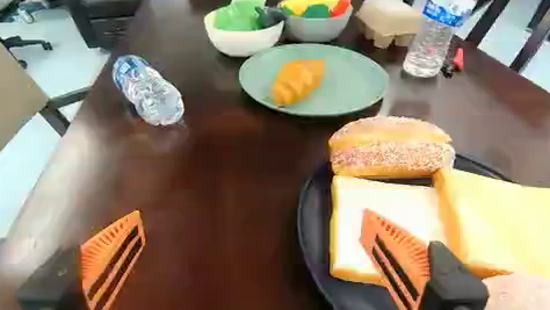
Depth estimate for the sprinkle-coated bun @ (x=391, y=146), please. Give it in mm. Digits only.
277
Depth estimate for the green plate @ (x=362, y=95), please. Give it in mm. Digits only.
447
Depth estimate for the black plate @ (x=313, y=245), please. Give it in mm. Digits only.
257
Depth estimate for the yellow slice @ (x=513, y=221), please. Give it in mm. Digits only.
234
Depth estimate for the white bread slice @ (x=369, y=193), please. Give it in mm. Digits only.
279
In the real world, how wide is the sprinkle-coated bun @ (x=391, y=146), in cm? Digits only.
6.5
